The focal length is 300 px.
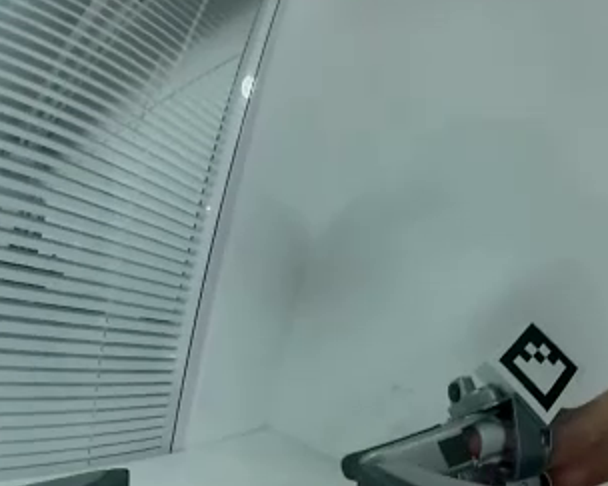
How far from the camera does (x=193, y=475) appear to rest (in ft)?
1.235

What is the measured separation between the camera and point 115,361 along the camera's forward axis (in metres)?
0.392

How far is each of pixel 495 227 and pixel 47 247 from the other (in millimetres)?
770

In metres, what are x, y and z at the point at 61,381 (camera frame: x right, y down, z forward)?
(-0.349, 0.182, 0.316)

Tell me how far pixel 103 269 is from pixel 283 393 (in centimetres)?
53.0

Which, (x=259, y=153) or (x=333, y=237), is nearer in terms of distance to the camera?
(x=259, y=153)

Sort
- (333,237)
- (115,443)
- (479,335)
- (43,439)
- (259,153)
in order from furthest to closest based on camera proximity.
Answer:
(333,237), (259,153), (479,335), (115,443), (43,439)

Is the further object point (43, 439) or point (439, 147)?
point (439, 147)

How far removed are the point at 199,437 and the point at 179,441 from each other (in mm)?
50

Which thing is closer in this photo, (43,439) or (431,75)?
(43,439)

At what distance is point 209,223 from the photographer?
56.3cm

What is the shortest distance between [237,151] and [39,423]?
1.942ft

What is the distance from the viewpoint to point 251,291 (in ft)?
2.092

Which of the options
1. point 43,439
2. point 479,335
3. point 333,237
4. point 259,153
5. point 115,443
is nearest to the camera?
point 43,439

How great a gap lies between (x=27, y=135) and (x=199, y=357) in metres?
0.462

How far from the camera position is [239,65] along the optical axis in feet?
2.088

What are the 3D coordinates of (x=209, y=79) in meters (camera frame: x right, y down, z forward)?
(-0.175, -0.332, 0.571)

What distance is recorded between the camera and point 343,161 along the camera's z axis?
80.4cm

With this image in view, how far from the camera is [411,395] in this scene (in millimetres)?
562

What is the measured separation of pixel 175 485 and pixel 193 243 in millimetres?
424

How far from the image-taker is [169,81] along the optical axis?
1.630ft

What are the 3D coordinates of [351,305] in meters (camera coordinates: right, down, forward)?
(0.110, 0.139, 0.686)

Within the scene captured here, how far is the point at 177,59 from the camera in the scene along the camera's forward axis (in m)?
0.507
